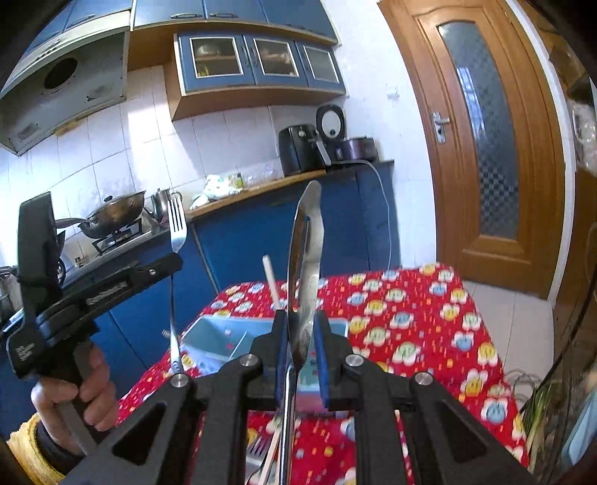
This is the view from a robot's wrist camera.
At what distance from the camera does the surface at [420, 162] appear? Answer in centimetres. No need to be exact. ~116 centimeters.
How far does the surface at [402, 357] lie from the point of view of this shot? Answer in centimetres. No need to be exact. ~27 centimeters.
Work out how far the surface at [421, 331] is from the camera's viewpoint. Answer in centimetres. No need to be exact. ~30 centimeters.
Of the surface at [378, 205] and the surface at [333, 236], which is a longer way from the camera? The surface at [378, 205].
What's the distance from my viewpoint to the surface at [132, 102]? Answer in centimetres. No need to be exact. ~75 centimeters.
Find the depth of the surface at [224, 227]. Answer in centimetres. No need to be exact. ~74 centimeters.
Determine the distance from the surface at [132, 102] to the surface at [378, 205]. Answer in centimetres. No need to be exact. ~155 centimeters.
